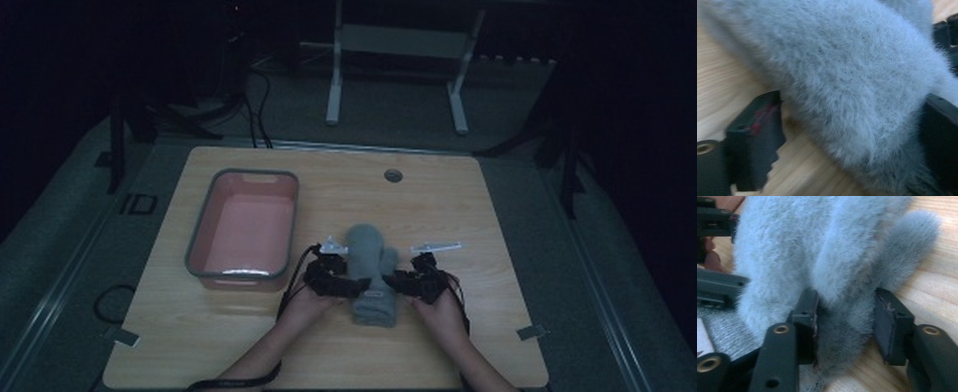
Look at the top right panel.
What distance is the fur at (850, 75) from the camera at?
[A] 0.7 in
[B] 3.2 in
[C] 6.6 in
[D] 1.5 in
[B] 3.2 in
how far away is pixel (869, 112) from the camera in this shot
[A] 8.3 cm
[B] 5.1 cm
[A] 8.3 cm
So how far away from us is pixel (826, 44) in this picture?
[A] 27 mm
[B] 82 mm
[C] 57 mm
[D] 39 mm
[B] 82 mm
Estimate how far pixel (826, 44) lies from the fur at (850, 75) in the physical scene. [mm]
15 mm
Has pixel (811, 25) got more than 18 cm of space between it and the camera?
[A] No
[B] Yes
[A] No
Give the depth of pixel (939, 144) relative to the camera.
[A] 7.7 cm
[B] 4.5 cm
[A] 7.7 cm
